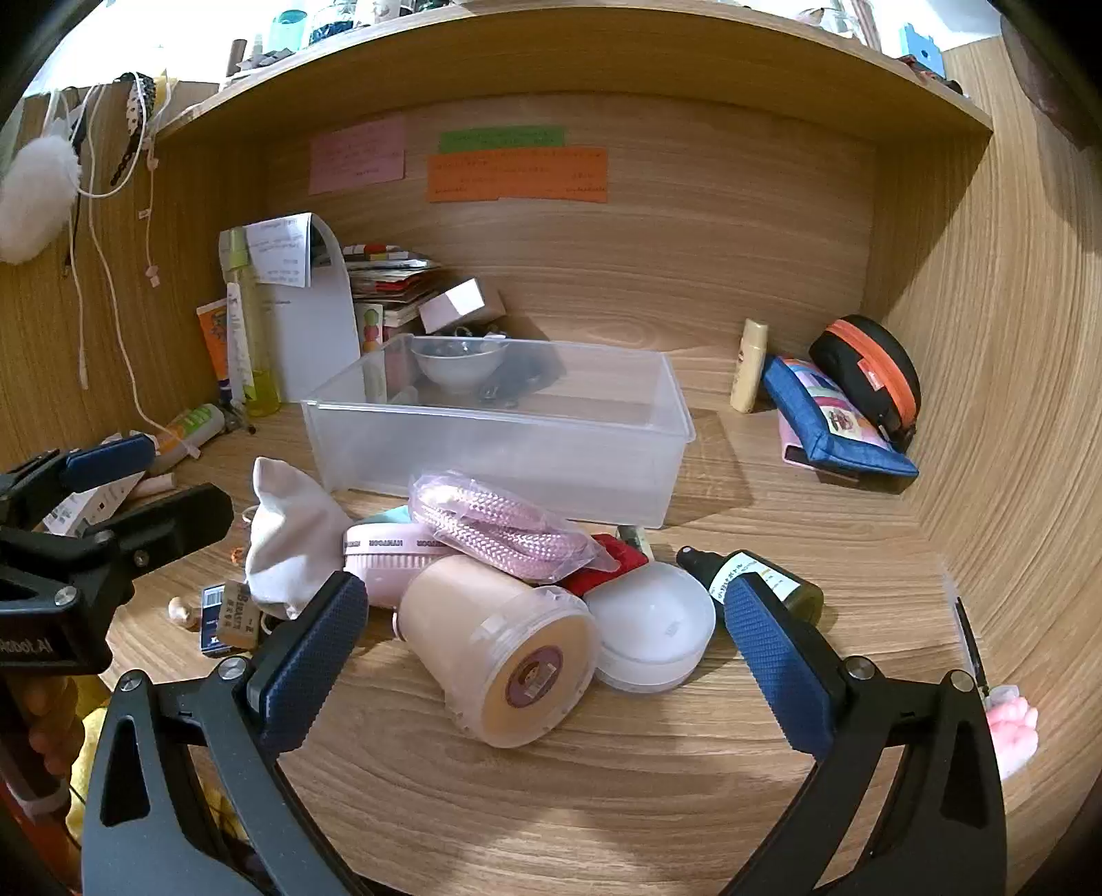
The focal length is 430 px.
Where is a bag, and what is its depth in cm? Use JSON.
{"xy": [496, 528], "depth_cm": 17.0}
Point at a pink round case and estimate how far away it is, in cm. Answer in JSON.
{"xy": [386, 559], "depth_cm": 17.4}
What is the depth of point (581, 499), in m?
0.275
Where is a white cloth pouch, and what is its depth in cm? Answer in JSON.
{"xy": [283, 545], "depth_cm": 16.5}
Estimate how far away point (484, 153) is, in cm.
38.5
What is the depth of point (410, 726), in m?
0.155
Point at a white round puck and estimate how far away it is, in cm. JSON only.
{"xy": [655, 624], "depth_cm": 17.7}
